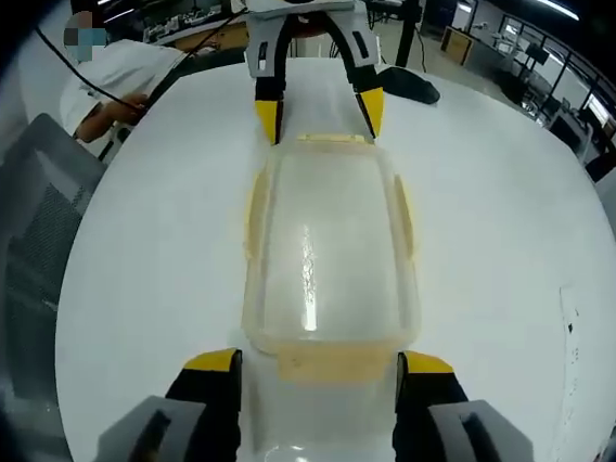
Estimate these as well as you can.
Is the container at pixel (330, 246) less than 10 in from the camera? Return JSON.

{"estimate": true}

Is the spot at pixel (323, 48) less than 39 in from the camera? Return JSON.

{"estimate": false}

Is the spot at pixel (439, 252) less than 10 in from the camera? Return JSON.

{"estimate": true}

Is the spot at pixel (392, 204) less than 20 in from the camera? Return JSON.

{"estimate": true}

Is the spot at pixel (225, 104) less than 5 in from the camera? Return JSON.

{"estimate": false}

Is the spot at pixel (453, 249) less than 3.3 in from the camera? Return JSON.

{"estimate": false}

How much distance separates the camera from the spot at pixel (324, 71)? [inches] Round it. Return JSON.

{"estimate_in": 12}

